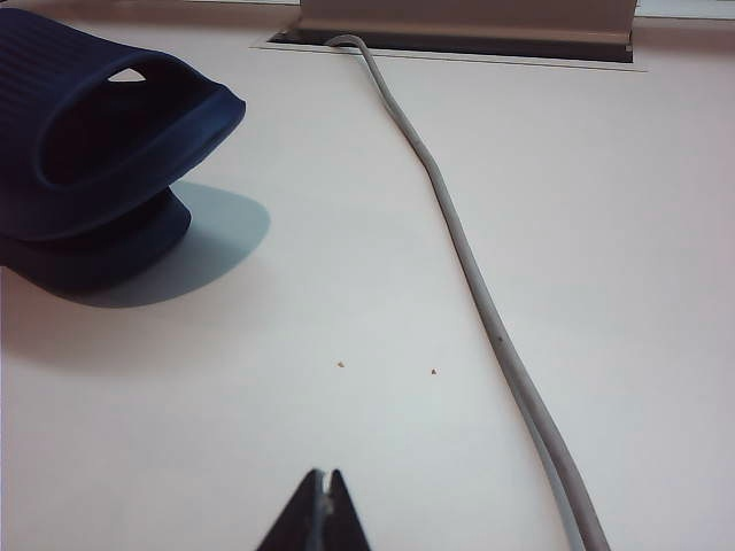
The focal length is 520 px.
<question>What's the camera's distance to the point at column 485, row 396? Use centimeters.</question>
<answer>Roughly 21.8 cm from the viewpoint.</answer>
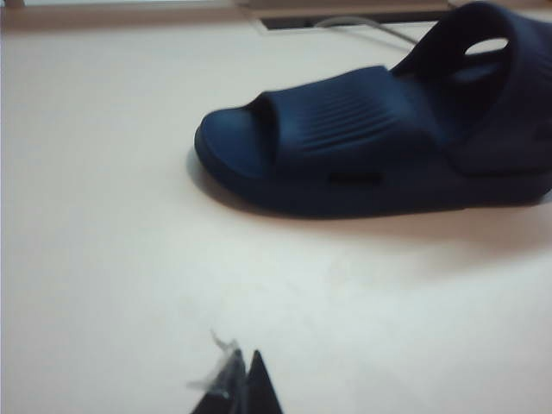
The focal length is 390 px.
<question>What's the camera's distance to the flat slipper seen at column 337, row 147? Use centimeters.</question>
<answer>Roughly 24.7 cm from the viewpoint.</answer>
